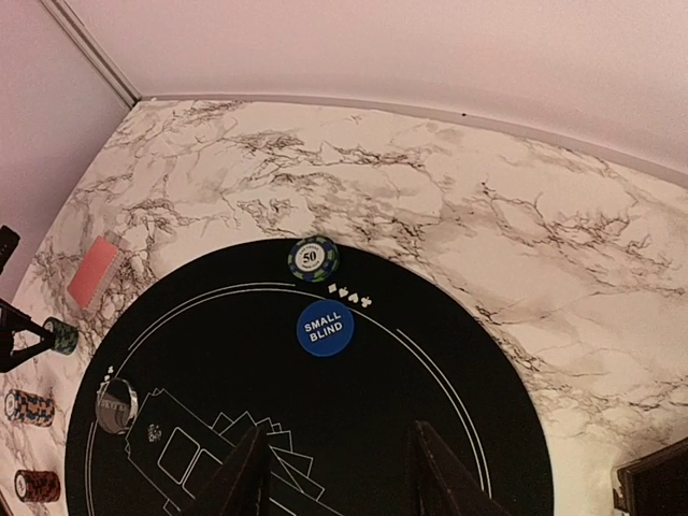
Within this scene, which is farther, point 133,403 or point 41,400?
point 41,400

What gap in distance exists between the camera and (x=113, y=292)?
1.310 ft

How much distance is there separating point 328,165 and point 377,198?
0.074m

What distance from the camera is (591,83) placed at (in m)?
0.263

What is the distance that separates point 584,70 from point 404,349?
0.298 metres

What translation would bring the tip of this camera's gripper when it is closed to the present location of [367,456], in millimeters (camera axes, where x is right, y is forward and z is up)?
(23, 152, -96)

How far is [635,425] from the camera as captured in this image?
19.4 cm

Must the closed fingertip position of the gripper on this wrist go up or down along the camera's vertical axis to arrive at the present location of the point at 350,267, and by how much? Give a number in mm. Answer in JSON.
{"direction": "up", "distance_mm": 42}

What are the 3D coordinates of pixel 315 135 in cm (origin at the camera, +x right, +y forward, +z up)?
(-2.2, 41.4, 13.8)

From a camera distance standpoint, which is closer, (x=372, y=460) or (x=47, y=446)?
(x=372, y=460)

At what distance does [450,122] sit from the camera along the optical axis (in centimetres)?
36.9

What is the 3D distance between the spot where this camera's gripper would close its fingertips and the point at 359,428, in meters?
0.182

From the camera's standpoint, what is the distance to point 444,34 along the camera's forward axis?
0.994 feet

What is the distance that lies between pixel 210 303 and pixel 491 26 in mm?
373

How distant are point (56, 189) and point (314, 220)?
552mm

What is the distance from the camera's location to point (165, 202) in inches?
17.39

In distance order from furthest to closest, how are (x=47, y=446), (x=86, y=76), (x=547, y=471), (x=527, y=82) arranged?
(x=86, y=76)
(x=47, y=446)
(x=527, y=82)
(x=547, y=471)

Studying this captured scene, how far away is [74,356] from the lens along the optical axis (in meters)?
0.375

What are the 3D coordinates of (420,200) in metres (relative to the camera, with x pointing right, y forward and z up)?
(0.079, 0.335, 0.051)

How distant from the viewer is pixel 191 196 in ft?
1.410

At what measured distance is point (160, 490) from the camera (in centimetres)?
27.0

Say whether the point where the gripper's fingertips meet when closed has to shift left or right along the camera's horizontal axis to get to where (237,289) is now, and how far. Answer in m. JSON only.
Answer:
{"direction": "left", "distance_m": 0.094}

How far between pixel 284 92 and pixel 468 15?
0.282 m

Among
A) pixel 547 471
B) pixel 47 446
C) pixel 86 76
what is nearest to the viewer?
pixel 547 471

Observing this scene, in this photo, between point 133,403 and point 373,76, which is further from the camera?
point 373,76

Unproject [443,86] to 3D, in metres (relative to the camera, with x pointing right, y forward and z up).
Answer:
(0.118, 0.365, 0.184)
